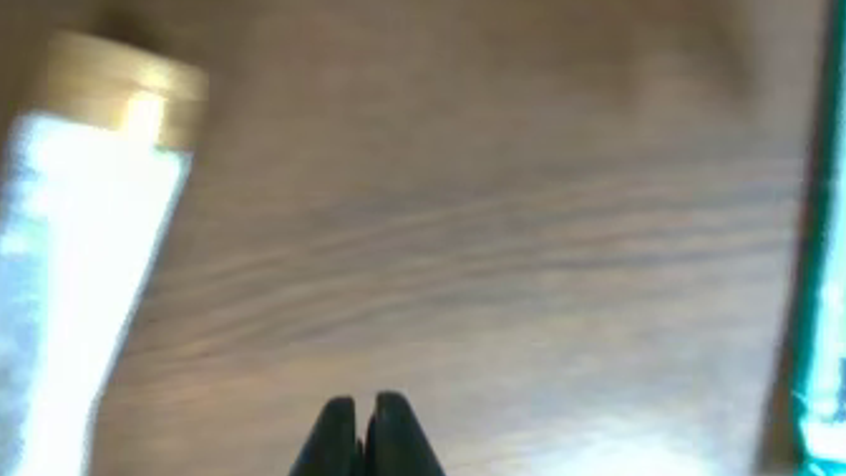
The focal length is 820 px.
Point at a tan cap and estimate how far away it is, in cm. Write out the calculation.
Pixel: (114, 86)
Opposite edges: (48, 65), (199, 114)
Apparent span = √((199 - 48)² + (114 - 65)²) = 159 px
Actual span ≈ 4.6 cm
Distance from the camera = focal length × actual span / apparent span = 820 × 4.6 / 159 = 23.7 cm
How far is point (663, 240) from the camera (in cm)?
33.1
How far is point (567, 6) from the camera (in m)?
0.315
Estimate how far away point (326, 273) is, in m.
0.300
